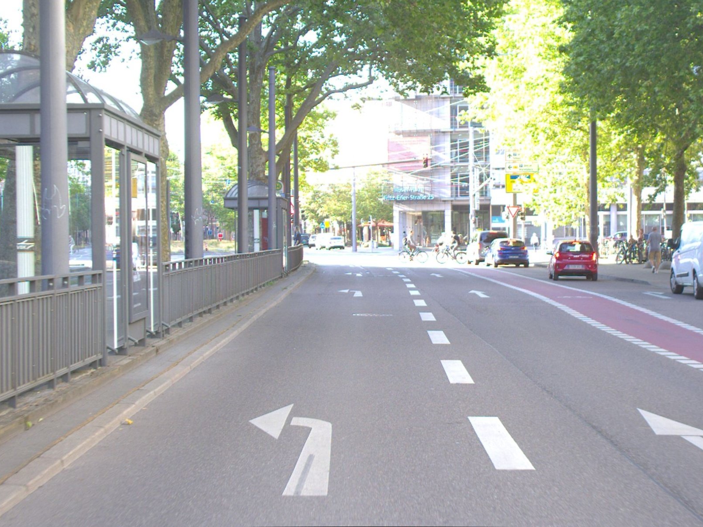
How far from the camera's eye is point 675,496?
924cm

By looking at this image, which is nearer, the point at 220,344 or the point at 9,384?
the point at 9,384

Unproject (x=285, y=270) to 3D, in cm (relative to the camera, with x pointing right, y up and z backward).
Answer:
(-190, -20, -4338)

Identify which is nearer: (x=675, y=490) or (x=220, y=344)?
(x=675, y=490)

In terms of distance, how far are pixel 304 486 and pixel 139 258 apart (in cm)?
742

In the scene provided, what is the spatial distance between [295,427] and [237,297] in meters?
15.8

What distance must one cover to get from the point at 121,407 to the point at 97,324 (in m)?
1.35

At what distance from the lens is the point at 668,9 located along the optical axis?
43.4 m

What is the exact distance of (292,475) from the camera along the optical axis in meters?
9.99

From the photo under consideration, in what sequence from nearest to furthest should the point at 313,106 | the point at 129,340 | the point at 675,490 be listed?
the point at 675,490 < the point at 129,340 < the point at 313,106

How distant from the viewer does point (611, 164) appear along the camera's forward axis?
3111 inches

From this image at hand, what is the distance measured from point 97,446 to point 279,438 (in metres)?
1.66

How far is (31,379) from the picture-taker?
11398 millimetres

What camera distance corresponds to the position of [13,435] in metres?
10.3

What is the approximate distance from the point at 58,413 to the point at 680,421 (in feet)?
17.7

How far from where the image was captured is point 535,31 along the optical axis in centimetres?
7352

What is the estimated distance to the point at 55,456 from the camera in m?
10.1

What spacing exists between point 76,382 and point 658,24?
107 ft

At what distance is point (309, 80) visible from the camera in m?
64.9

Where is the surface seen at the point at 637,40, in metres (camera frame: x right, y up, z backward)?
(8.91, 6.92, -46.84)

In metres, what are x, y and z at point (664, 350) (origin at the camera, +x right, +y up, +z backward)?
(4.53, -1.25, -21.75)

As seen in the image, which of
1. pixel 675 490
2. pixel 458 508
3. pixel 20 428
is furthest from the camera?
pixel 20 428

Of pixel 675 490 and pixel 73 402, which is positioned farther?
pixel 73 402
